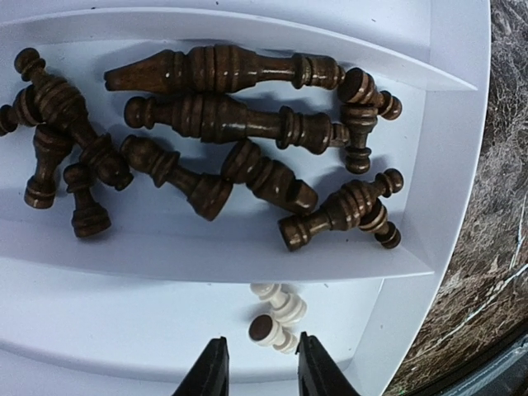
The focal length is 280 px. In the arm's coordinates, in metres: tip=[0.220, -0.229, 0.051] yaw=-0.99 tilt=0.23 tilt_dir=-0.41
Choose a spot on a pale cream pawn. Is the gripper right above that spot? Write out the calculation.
Pale cream pawn: pixel (266, 332)
Going straight down, the gripper lands at: (247, 292)
Offset right in the picture ≈ 0.006 m
Offset up in the picture ≈ -0.016 m
Picture right, in the arm's axes = (cos(yaw), sin(yaw)) = (cos(-0.99), sin(-0.99)) = (0.549, -0.836)
Picture up, in the arm's axes = (-sin(yaw), cos(yaw)) = (0.836, 0.549)
Move = offset right * picture right + offset up * picture up = 0.006 * (0.549, -0.836) + (-0.016) * (0.836, 0.549) = (-0.010, -0.014) m
Goal = tip + move = (0.220, -0.229) + (-0.010, -0.014) = (0.210, -0.243) m
Distance to move = sqrt((-0.010)^2 + (-0.014)^2) = 0.017 m
Lined up (within 0.02 m)? 0.017 < 0.02, so yes
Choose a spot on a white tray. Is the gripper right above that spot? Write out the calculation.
White tray: pixel (118, 321)
Going straight down, the gripper lands at: (247, 292)
Offset right in the picture ≈ -0.068 m
Offset up in the picture ≈ -0.014 m
Picture right, in the arm's axes = (cos(yaw), sin(yaw)) = (cos(-0.99), sin(-0.99)) = (0.549, -0.836)
Picture up, in the arm's axes = (-sin(yaw), cos(yaw)) = (0.836, 0.549)
Move = offset right * picture right + offset up * picture up = -0.068 * (0.549, -0.836) + (-0.014) * (0.836, 0.549) = (-0.049, 0.049) m
Goal = tip + move = (0.220, -0.229) + (-0.049, 0.049) = (0.171, -0.180) m
Distance to move = sqrt((-0.049)^2 + 0.049^2) = 0.069 m
Lined up (within 0.02 m)? 0.069 >= 0.02, so no
